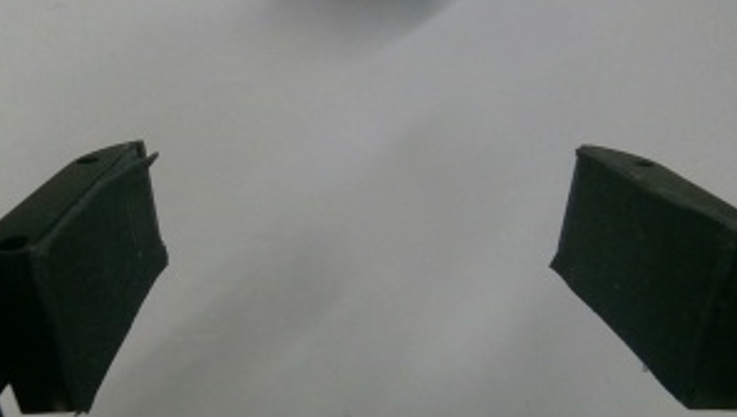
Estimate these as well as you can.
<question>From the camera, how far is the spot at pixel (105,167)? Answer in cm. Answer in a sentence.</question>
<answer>The scene depth at the spot at pixel (105,167) is 8.7 cm.</answer>
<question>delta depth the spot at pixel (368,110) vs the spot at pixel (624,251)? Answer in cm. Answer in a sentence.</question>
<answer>The depth offset of the spot at pixel (368,110) relative to the spot at pixel (624,251) is 7.5 cm.</answer>
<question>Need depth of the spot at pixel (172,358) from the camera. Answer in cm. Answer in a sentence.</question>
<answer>From the lens, the spot at pixel (172,358) is about 13.3 cm away.</answer>
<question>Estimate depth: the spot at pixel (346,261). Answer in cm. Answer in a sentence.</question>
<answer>Judging by eye, the spot at pixel (346,261) is 15.0 cm from the camera.</answer>
